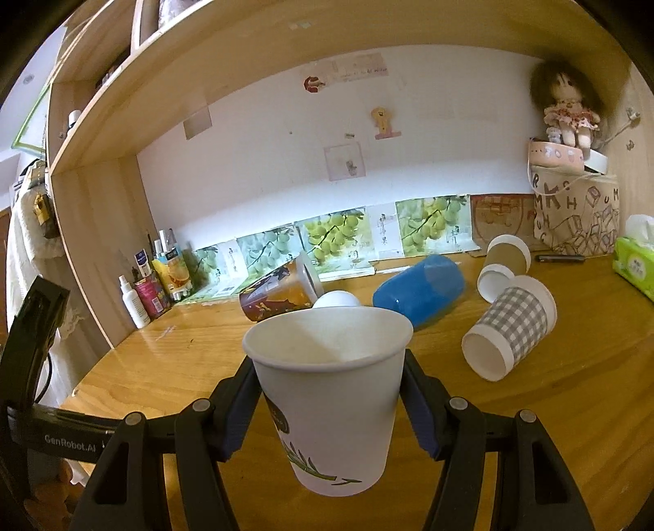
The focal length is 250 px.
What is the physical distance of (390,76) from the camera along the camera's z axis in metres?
0.342

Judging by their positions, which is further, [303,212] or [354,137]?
[303,212]

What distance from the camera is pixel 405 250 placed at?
497mm

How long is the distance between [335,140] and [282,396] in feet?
1.551

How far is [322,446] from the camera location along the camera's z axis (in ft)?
0.266

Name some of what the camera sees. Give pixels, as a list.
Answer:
- wooden table (572, 408)
- tissue pack (637, 261)

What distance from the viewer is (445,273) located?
27.1 cm

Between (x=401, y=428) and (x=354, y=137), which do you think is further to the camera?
(x=354, y=137)

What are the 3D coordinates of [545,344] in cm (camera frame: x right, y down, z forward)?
(22.2, 5.8, 18.7)

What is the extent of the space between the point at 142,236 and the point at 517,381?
2.602ft

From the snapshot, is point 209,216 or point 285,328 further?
point 209,216

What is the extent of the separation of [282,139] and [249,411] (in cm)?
50.0

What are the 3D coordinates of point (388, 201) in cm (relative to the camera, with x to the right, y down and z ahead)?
(11.2, -17.0, 46.4)

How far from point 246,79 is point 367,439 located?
596mm

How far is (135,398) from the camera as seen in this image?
0.840 ft

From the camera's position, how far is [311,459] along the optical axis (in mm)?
86

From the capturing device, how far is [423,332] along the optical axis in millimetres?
270

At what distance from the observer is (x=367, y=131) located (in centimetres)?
40.7
